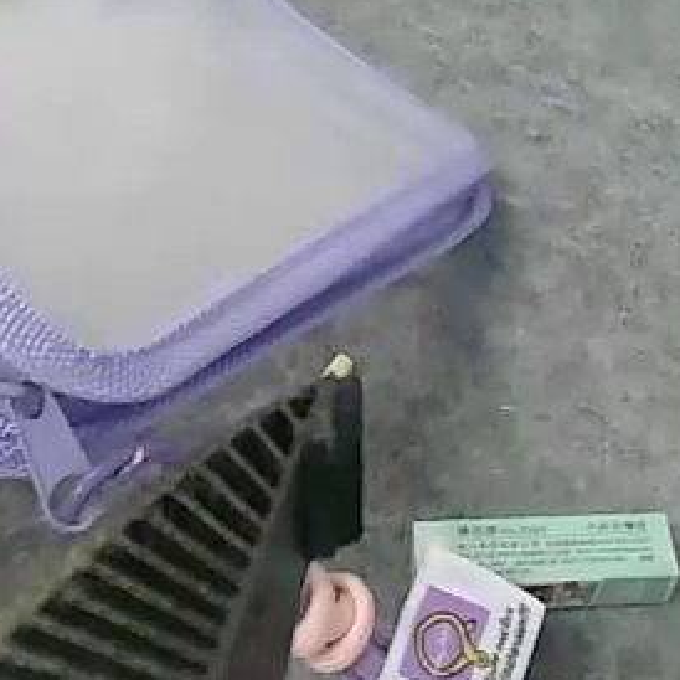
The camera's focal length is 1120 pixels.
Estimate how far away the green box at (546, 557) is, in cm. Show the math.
Physical span ≈ 2.0 cm
Endpoints: (545, 514), (548, 605)
Span in pixels = √((548 − 545)² + (605 − 514)²) = 91 px
Distance = focal length × physical span ÷ span in pixels = 1120 × 2.0 ÷ 91 = 24.6 cm
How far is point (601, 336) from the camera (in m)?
0.314
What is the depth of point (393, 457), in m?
0.283
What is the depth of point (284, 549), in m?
0.106
